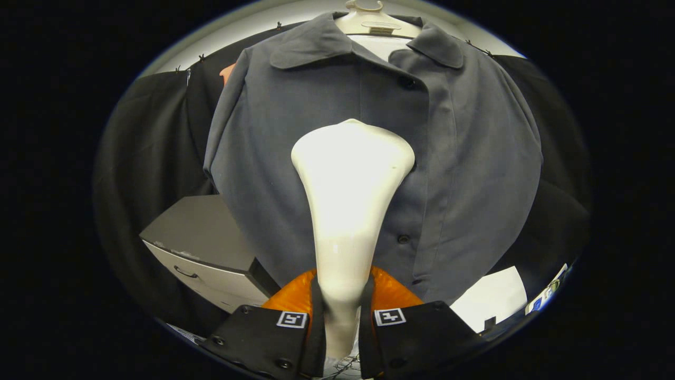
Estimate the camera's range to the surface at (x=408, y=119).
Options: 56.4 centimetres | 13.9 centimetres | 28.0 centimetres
13.9 centimetres
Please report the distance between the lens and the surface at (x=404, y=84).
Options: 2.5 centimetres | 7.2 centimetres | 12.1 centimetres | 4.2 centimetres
12.1 centimetres
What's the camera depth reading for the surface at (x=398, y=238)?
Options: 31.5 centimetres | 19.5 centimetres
19.5 centimetres
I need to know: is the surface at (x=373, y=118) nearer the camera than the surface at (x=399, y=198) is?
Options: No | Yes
Yes
